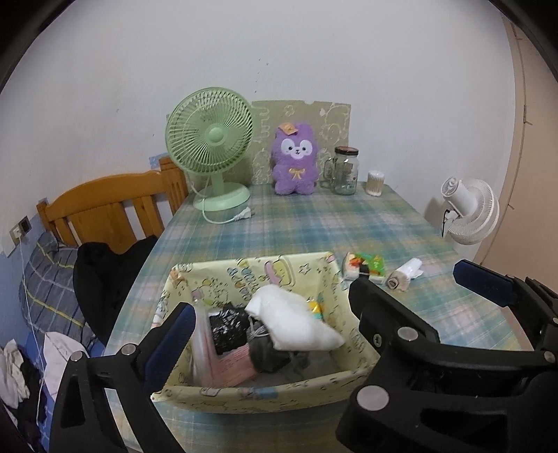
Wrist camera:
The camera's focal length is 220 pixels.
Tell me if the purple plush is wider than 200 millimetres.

No

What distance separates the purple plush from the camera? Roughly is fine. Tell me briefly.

586 millimetres.

